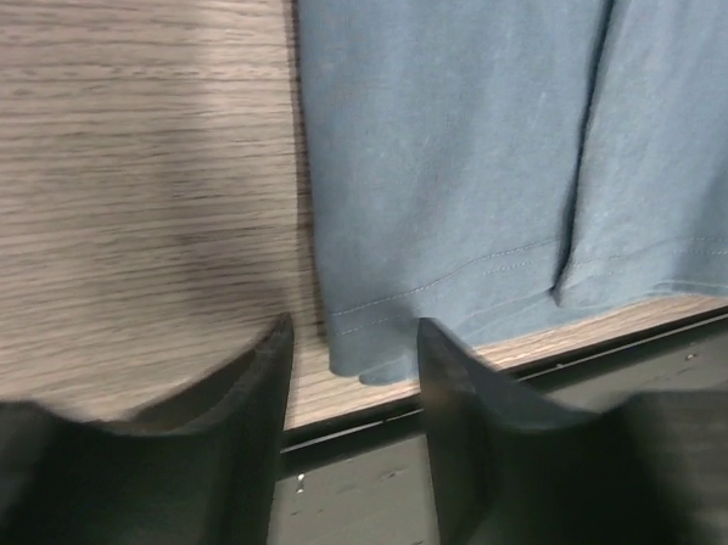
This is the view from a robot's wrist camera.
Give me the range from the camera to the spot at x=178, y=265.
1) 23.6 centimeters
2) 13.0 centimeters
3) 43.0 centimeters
2)
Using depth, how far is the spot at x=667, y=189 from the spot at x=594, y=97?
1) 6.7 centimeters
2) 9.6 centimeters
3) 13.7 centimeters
1)
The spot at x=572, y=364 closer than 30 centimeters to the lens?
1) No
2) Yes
2)
